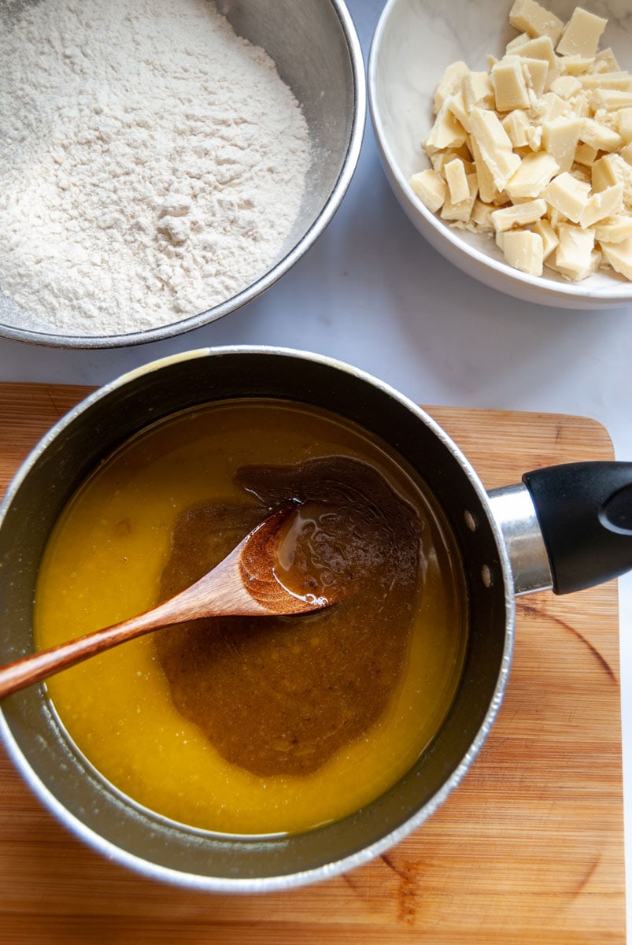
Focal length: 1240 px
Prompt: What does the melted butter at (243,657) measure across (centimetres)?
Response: around 15.3 centimetres

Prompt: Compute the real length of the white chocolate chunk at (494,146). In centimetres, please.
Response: around 2.8 centimetres

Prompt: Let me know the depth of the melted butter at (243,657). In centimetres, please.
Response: around 44.3 centimetres

